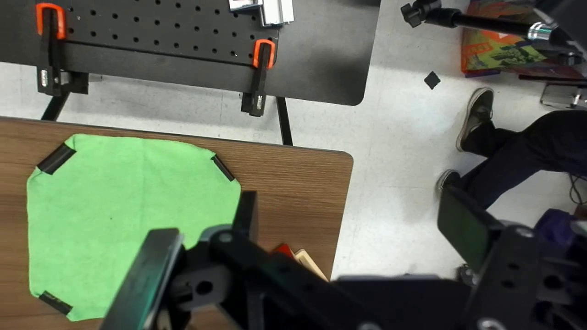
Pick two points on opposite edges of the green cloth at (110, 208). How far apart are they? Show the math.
Real size ≈ 30.1 cm
Opposite edges: (28, 268), (197, 146)
Size in the image = sqrt((197 - 28)^2 + (268 - 146)^2) = 208 px
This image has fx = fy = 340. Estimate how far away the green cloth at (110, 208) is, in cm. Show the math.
Distance = focal length * real size / size in the image = 340 * 30.1 / 208 = 49.2 cm
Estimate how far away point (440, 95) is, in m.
1.30
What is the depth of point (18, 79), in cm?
101.4
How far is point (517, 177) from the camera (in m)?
1.10
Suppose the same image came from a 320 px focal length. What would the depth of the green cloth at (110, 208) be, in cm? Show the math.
Distance = focal length * real size / size in the image = 320 * 30.1 / 208 = 46.3 cm
